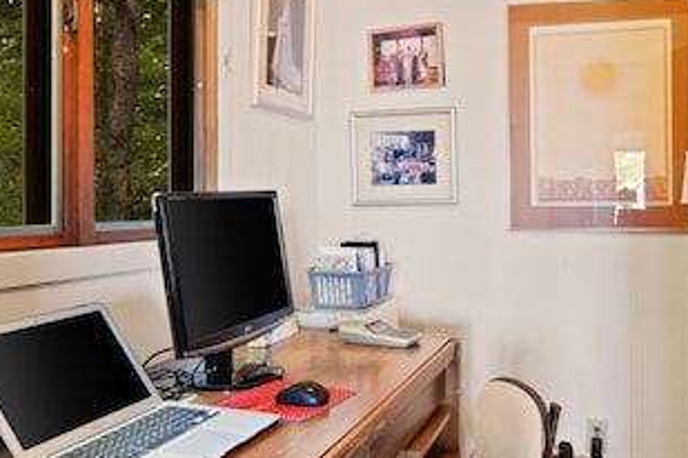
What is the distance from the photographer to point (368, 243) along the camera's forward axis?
239cm

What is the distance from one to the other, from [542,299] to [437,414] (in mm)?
597

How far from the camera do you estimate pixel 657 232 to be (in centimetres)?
215

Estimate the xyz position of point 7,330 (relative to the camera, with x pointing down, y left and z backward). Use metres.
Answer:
(0.16, 0.54, -1.18)

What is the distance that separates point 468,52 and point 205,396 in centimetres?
158

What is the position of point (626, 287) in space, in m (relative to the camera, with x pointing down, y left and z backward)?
(0.21, -1.02, -2.21)

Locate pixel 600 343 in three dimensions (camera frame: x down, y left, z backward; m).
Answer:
(0.42, -0.94, -2.25)

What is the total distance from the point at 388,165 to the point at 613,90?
2.94 ft

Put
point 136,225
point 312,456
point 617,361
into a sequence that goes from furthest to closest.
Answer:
1. point 617,361
2. point 136,225
3. point 312,456

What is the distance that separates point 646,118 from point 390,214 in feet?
3.37

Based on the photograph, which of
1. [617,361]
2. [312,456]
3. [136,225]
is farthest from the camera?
[617,361]

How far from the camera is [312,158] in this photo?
2.58 metres

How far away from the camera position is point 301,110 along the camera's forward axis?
2.43 metres

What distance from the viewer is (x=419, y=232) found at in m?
2.50

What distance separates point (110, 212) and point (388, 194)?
42.5 inches

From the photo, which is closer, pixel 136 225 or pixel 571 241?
pixel 136 225

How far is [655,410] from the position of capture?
2184mm

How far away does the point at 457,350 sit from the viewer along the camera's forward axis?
2341 mm

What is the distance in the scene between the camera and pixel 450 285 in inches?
96.9

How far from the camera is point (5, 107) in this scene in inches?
60.6

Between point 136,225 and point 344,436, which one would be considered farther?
point 136,225

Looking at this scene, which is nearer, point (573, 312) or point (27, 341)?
point (27, 341)

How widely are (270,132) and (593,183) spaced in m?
1.16
